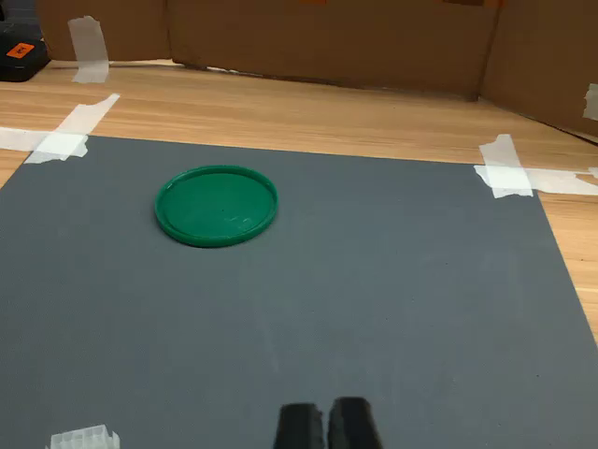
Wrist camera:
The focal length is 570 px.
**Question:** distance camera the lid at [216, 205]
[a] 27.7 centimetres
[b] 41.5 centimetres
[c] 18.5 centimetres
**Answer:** [b]

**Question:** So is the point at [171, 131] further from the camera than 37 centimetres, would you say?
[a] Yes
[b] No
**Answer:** [a]

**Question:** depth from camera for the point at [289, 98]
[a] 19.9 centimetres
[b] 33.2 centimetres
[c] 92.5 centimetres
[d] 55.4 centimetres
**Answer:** [d]

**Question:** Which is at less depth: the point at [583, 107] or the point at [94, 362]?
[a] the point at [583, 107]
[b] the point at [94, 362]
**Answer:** [b]

